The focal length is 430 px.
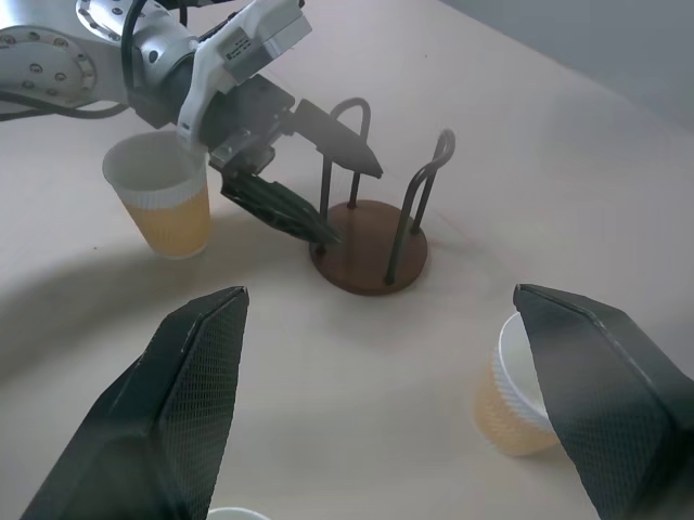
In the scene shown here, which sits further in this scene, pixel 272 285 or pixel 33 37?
pixel 272 285

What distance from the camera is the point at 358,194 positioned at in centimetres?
42.9

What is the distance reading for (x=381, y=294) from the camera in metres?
0.355

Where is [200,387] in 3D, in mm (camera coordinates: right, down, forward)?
(-23, 21, 71)

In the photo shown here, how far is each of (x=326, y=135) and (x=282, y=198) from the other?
0.071 metres

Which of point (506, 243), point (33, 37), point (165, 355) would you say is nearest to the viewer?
point (165, 355)

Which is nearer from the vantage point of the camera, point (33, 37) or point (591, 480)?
point (591, 480)

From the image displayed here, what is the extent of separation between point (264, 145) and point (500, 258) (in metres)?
0.244

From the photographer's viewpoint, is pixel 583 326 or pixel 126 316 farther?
pixel 126 316

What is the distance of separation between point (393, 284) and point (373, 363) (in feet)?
0.235

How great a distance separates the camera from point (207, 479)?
0.241ft

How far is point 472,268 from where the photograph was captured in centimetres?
38.3

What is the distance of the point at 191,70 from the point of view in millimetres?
250

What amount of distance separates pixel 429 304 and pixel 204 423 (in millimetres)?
299

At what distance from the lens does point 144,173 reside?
12.83 inches

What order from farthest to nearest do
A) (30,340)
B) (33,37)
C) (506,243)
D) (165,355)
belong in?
(506,243) → (30,340) → (33,37) → (165,355)

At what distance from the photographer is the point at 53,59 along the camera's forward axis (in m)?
0.248

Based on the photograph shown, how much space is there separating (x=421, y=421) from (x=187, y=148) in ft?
0.778

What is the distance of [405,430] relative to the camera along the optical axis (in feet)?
0.946

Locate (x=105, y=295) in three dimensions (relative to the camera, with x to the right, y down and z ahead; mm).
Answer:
(-187, 29, 338)

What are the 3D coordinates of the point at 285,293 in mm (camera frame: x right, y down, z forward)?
(-45, 28, 350)

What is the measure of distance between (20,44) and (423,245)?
0.314m

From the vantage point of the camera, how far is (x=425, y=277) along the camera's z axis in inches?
14.64
